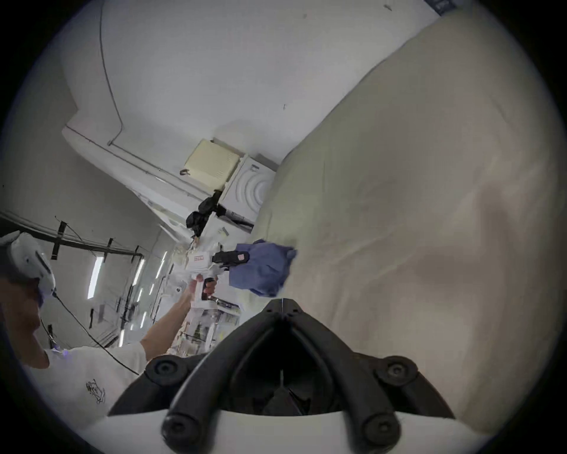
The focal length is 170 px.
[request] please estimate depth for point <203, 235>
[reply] It's roughly 1171 mm from the lens.
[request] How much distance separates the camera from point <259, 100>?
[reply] The depth is 1005 mm.
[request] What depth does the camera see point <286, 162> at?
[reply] 1264 mm or so.
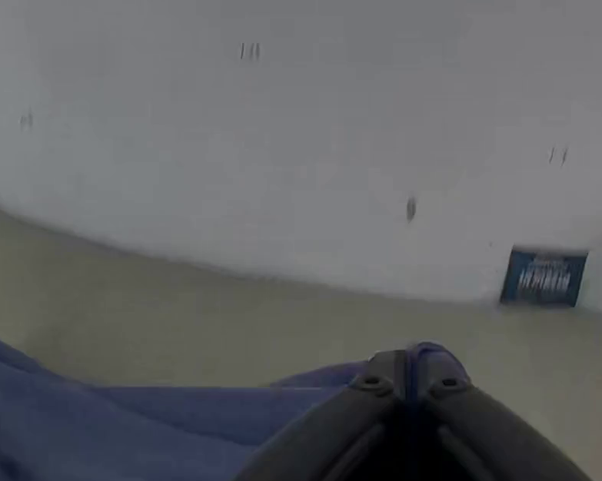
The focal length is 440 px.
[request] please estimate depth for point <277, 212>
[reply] It's roughly 905 mm from the lens.
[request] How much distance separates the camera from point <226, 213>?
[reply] The depth is 938 mm.
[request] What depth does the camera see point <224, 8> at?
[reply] 729 mm or so.
